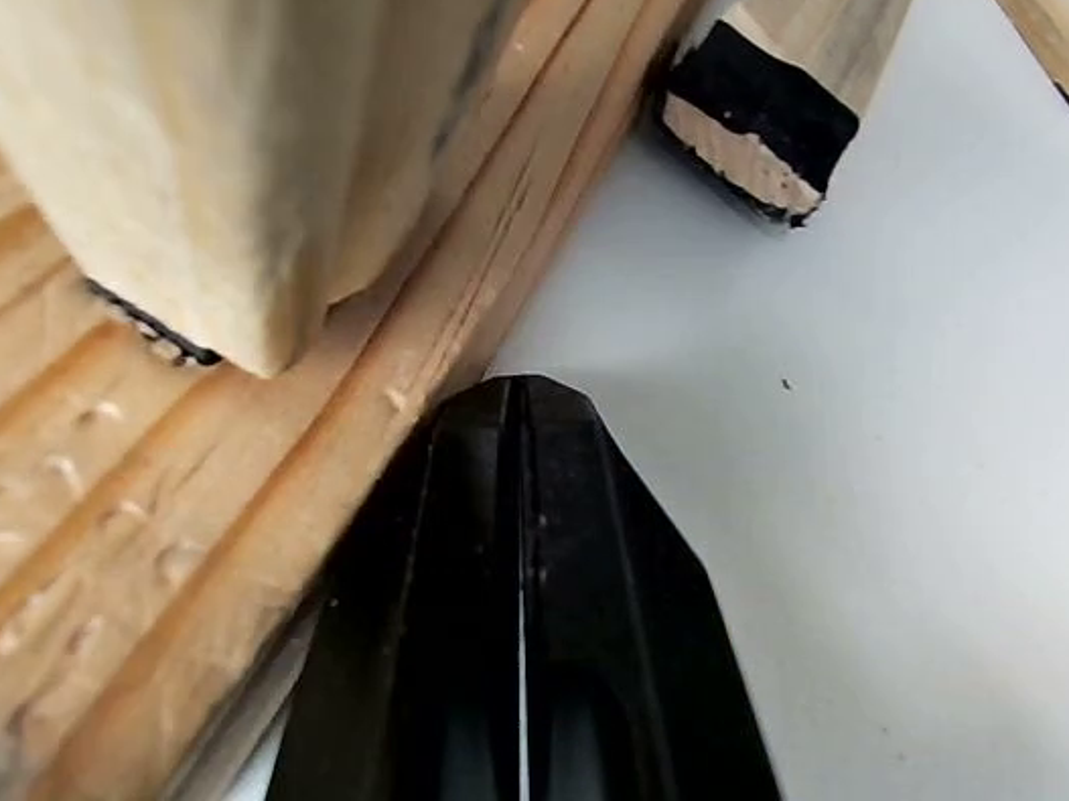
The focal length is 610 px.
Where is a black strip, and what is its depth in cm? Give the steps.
Pixel: (739, 86)
Edges: (692, 51), (842, 151)
Apparent span = sqrt((842 - 692)^2 + (151 - 51)^2) = 180 px
True span ≈ 3.6 cm
Distance from the camera = focal length * true span / apparent span = 610 * 3.6 / 180 = 12.2 cm
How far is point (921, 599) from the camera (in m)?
0.10
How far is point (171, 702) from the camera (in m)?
0.06
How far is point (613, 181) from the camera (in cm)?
12.2
